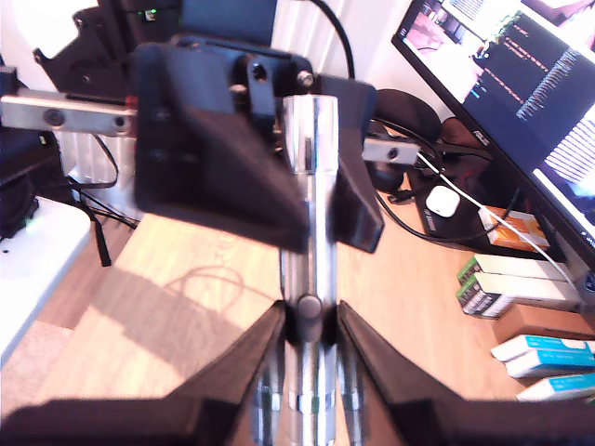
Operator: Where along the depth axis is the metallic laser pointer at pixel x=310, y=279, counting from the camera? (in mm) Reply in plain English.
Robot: I'd estimate 124 mm.
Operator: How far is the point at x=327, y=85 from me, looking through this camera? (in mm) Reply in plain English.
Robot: Somewhere near 166 mm.
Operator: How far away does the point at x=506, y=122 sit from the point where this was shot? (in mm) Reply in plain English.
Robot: Approximately 607 mm.
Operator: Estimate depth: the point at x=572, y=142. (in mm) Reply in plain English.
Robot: Looks like 523 mm.
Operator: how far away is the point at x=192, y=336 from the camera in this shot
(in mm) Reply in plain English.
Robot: The point at x=192, y=336 sits about 432 mm away.
